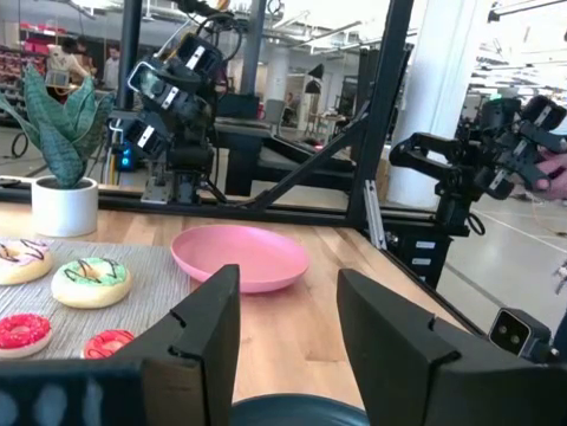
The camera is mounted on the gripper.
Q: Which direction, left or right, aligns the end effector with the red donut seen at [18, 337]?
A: Left, that's it.
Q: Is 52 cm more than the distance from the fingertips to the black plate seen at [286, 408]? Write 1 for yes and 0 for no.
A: 1
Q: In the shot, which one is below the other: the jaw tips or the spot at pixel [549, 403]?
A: In the shot, the spot at pixel [549, 403] is below the jaw tips.
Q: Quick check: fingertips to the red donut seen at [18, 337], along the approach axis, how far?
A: Still 0.173 m.
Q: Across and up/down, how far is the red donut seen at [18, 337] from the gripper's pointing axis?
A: The gripper should go 0.218 m to the left and 0.153 m down.
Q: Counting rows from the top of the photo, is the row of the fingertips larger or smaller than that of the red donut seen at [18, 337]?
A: The row number is smaller for the fingertips.
